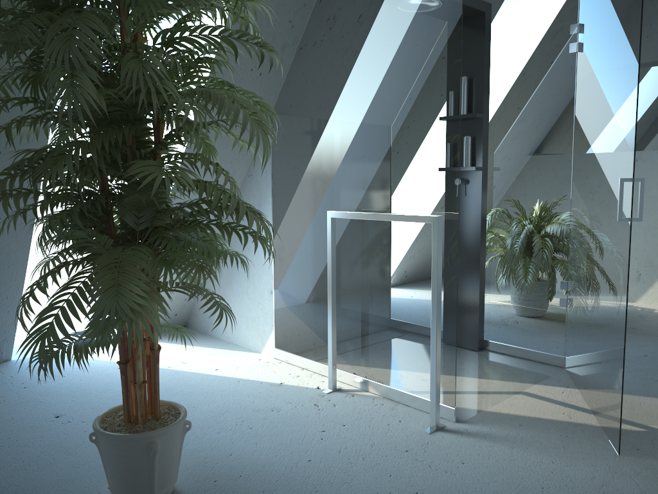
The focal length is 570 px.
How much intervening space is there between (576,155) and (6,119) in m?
2.60

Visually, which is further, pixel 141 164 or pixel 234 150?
pixel 234 150

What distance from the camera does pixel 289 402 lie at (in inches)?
102

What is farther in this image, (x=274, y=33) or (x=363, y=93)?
(x=274, y=33)

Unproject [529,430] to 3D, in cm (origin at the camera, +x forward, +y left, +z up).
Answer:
(228, -80, -73)

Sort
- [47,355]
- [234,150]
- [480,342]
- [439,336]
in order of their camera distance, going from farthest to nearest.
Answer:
[480,342] → [234,150] → [439,336] → [47,355]

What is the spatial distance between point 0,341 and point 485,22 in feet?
10.4

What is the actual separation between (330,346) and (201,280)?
1368mm

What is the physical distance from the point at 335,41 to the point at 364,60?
0.22m

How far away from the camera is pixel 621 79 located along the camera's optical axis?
210 centimetres

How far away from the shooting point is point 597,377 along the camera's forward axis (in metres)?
2.37

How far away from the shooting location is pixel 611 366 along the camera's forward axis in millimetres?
2176

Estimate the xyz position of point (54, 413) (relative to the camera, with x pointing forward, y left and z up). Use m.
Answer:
(2.49, 1.20, -0.73)

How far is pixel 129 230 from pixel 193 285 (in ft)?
1.04

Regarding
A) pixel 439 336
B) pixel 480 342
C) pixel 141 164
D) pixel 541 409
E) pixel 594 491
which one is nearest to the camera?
pixel 141 164

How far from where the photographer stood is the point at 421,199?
2.40 metres

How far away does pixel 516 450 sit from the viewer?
211cm

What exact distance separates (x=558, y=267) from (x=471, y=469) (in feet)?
4.72

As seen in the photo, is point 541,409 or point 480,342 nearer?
point 541,409

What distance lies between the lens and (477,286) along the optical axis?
3.33 m

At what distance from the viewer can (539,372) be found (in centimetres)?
297

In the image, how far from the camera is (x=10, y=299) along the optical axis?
9.67 feet

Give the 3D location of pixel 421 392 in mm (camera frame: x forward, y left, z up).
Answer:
(2483, -405, -634)
